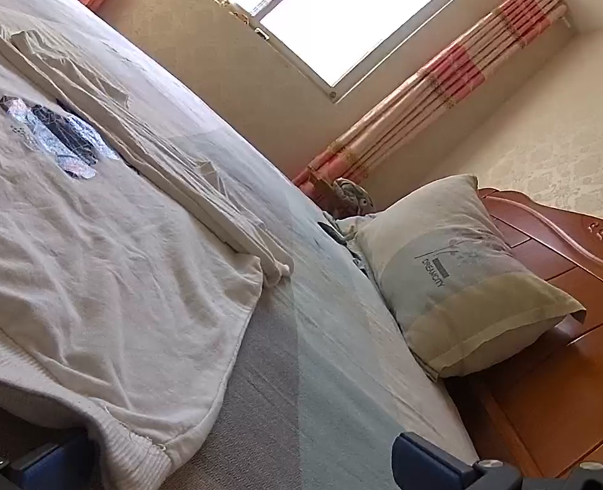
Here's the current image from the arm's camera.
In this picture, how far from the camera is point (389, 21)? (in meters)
I'd estimate 2.629 m.
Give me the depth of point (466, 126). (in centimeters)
I'd estimate 269.3 cm.
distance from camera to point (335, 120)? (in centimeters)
It's roughly 268.9 cm from the lens.
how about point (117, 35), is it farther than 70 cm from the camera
yes
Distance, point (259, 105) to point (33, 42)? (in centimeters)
Just about 225.2 cm.
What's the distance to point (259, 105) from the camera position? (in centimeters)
Estimated at 262.7 cm.
